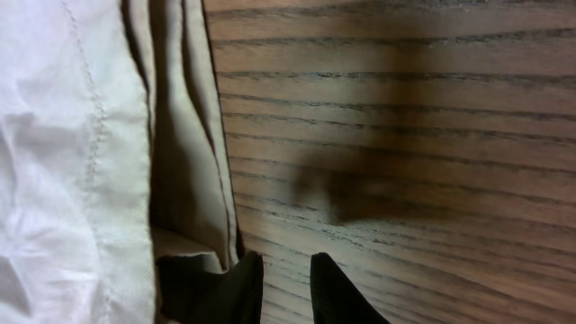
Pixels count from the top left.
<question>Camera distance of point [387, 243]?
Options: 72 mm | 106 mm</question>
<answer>106 mm</answer>
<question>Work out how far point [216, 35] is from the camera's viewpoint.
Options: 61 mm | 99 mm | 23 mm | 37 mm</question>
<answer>99 mm</answer>
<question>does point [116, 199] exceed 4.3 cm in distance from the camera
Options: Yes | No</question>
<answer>Yes</answer>
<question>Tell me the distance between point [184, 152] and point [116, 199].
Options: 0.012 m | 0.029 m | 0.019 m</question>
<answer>0.029 m</answer>
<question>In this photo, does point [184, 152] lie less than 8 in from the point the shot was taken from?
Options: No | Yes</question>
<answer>Yes</answer>
